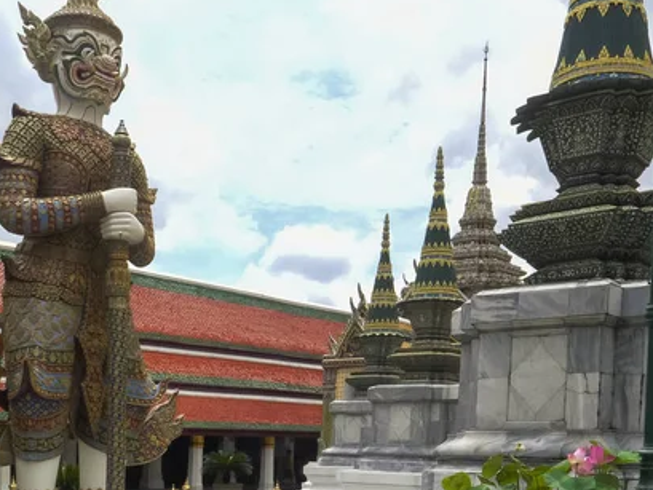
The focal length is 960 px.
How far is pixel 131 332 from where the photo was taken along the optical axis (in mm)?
8082

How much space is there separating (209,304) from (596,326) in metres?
24.3

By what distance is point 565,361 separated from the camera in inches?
274

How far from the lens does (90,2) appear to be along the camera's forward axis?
8.62 metres

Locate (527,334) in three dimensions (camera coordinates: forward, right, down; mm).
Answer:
(7188, 1481, 658)

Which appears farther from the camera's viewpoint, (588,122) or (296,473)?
(296,473)

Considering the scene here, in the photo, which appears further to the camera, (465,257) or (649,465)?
(465,257)

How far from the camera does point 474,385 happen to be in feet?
26.3

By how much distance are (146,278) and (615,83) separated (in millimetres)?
23151

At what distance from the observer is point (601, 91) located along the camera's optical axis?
751 cm

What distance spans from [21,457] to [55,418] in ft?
1.30

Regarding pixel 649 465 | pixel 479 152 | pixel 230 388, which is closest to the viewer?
pixel 649 465

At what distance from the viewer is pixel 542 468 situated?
503 cm

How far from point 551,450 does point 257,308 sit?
26.1 meters

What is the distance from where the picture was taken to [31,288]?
788 centimetres

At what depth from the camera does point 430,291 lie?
52.1ft

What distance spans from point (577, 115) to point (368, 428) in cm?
987

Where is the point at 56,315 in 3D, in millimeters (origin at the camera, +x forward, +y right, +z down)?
(7834, -2209, 576)

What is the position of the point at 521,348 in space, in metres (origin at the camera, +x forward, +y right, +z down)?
(7.22, 1.44, 0.77)

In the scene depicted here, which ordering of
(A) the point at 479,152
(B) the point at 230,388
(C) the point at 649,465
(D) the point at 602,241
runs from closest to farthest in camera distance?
(C) the point at 649,465 → (D) the point at 602,241 → (B) the point at 230,388 → (A) the point at 479,152

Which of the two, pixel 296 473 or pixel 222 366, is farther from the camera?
pixel 296 473

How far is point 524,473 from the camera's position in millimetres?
4969

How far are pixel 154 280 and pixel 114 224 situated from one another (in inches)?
866
